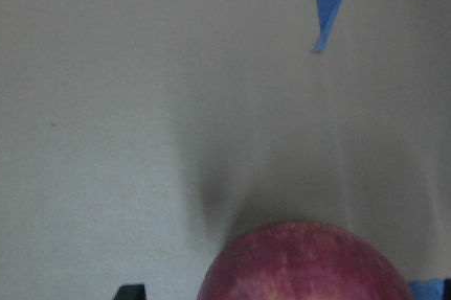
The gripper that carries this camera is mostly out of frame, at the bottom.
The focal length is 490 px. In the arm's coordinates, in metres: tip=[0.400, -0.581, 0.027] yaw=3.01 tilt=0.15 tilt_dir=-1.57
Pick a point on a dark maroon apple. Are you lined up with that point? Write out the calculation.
Dark maroon apple: at (298, 294)
Where the gripper would land: (291, 293)
Error right in the image: about 0.002 m
Error up in the image: about 0.009 m
Image right, in the arm's axes = (cos(yaw), sin(yaw)) = (cos(3.01), sin(3.01)) = (-0.991, 0.131)
Image up, in the arm's axes = (-sin(yaw), cos(yaw)) = (-0.131, -0.991)
Move = error right * image right + error up * image up = 0.002 * (-0.991, 0.131) + 0.009 * (-0.131, -0.991) = (-0.003, -0.009) m
Target = tip + move = (0.400, -0.581) + (-0.003, -0.009) = (0.397, -0.590) m
Distance to move = sqrt((-0.003)^2 + (-0.009)^2) = 0.009 m
Lined up (within 0.02 m)? 0.009 < 0.02, so yes
